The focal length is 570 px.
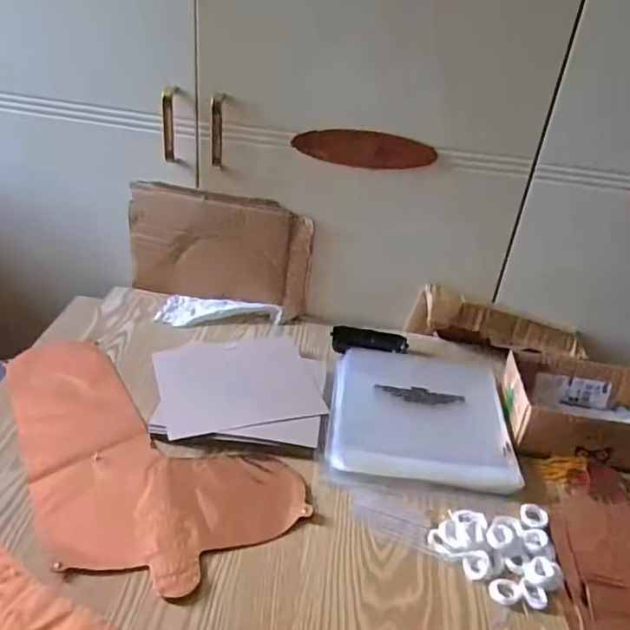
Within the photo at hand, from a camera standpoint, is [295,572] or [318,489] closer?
[295,572]

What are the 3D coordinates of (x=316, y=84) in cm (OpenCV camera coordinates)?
(0.2, -31.0, 76.2)

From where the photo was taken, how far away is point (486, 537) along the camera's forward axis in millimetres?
569

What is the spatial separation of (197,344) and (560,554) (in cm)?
51.2

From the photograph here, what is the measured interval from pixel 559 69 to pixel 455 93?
12.9 cm

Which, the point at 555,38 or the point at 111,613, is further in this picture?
the point at 555,38

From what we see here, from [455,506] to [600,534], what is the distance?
0.487ft

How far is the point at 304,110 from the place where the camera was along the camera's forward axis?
77.7cm

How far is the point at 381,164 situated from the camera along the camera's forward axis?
80.6 centimetres

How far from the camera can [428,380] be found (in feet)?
2.52

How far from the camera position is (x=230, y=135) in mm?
784

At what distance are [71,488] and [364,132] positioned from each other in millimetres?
575

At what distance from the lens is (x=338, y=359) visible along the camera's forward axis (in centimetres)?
80.3

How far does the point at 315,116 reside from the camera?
30.72 inches

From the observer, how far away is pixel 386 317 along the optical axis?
0.92 meters

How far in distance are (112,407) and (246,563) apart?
0.906 feet

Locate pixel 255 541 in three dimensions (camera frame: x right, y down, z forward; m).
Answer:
(-0.059, 0.224, 0.560)

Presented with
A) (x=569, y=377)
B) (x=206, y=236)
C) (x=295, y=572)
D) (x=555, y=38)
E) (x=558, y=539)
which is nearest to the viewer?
(x=295, y=572)

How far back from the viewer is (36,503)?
1.878 ft

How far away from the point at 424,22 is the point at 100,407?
0.63 meters

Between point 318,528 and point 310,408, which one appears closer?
point 318,528

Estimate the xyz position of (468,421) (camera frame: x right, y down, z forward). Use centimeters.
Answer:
(19.3, 13.4, 71.5)

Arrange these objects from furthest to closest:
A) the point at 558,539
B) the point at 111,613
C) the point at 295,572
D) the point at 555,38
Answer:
1. the point at 555,38
2. the point at 558,539
3. the point at 295,572
4. the point at 111,613
